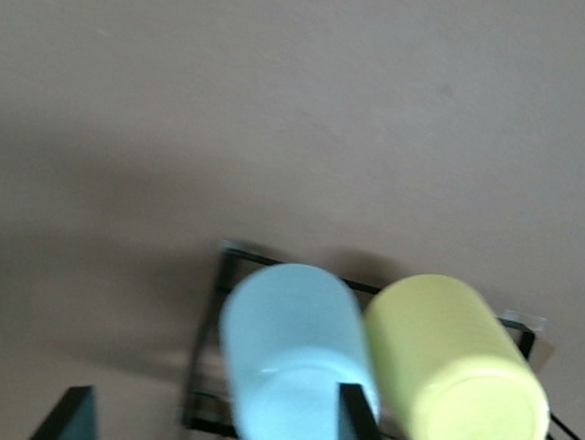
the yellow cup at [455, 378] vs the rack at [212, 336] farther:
The rack
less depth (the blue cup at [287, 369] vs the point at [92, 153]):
The blue cup at [287, 369]
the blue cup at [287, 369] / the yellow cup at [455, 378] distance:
6.9 centimeters
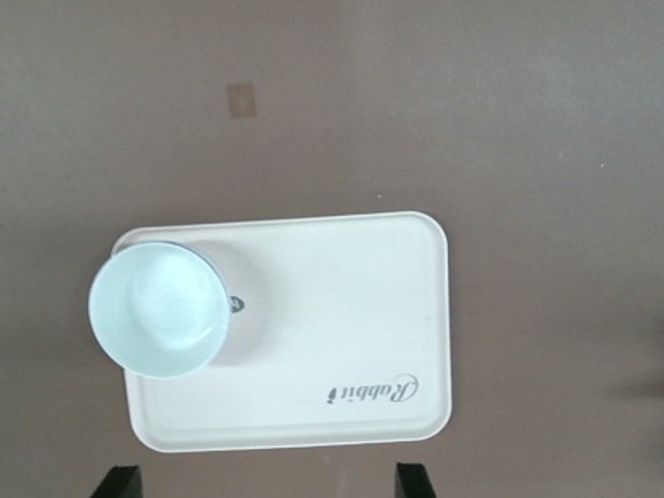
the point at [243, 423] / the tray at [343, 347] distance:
12.2 centimeters
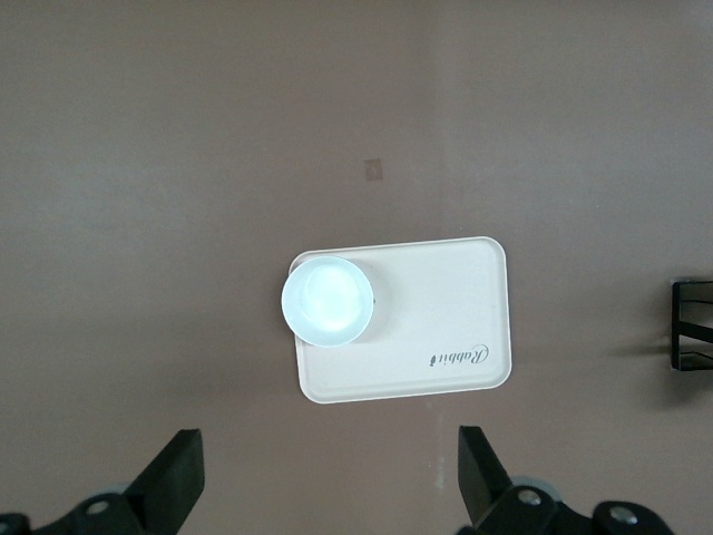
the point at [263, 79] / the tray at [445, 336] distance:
43.8 centimeters
